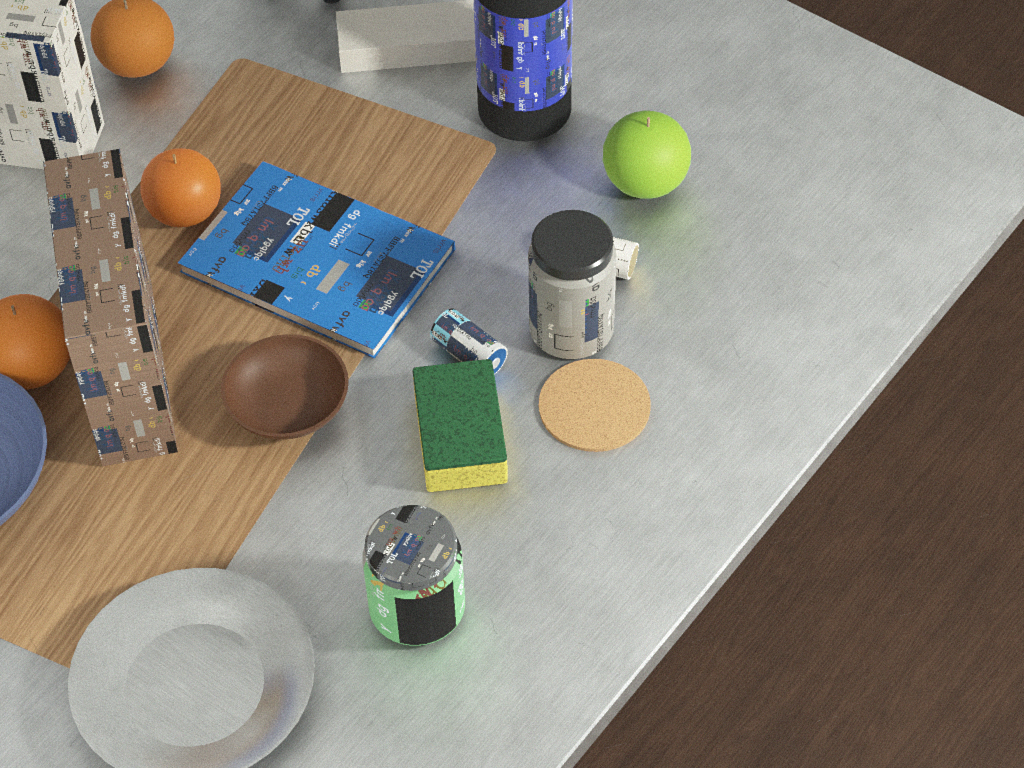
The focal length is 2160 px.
**The jar seen at (571, 284) — depth? Tell me briefly.**
It's roughly 1.77 m from the lens.

**What's the 3D distance the point at (262, 244) to the box seen at (109, 307)? Tell me briefly.**
Looks like 0.27 m.

**the depth at the coaster seen at (594, 405)? Tell me briefly.**
Estimated at 1.82 m.

**Does the point at (362, 299) fall at a range of less than 4 m from the camera?**
Yes.

**Now find how far the coaster seen at (594, 405) is from the plate seen at (191, 672). Tell me briefly.**
Best guess: 0.41 m.

**Say the depth of the box seen at (109, 307). Tell me briefly.**
Its depth is about 1.67 m.

**The plate seen at (191, 672) — depth? Tell me briefly.**
Roughly 1.67 m.

**How far is the jar seen at (571, 284) to the point at (362, 299)? Tell me briefly.**
~0.21 m

